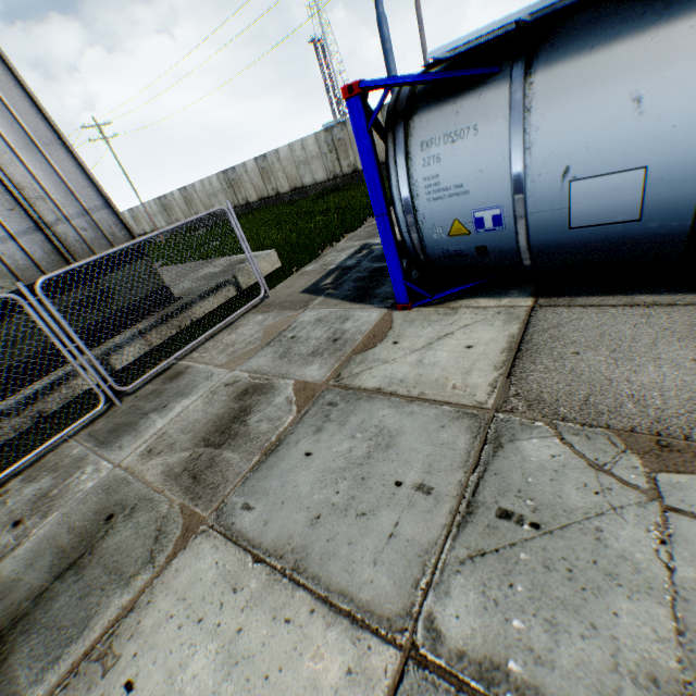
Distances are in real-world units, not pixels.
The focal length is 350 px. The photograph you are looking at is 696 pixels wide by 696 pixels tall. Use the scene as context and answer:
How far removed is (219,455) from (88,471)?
195 centimetres

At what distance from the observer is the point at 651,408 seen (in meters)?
2.78

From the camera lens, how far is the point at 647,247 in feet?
12.0

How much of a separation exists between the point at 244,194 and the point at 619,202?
2983 centimetres

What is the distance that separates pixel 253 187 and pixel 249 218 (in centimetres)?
660

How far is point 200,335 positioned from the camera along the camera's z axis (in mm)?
7430

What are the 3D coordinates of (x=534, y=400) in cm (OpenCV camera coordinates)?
(172, 49, 321)

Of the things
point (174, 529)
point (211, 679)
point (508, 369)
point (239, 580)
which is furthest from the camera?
point (508, 369)

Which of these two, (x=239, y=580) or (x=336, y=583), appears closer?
(x=336, y=583)

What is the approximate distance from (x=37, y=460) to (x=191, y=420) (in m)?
2.51

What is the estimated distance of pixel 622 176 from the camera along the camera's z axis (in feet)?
10.8

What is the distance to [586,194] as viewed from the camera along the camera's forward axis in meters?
3.52

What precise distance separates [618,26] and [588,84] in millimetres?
444

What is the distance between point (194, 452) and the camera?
4.09 meters

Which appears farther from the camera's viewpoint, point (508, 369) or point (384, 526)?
point (508, 369)

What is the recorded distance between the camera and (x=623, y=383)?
3.07 metres

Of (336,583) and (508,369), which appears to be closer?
(336,583)

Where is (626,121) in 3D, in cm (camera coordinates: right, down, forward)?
(248, -202, 310)

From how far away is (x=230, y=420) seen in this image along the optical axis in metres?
4.43

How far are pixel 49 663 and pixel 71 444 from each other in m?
3.39

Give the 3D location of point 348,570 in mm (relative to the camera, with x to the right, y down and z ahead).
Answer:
(4, 1556, 2436)

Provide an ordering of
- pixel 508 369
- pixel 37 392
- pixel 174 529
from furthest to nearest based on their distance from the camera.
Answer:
pixel 37 392 → pixel 508 369 → pixel 174 529

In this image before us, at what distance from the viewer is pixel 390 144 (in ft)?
14.3
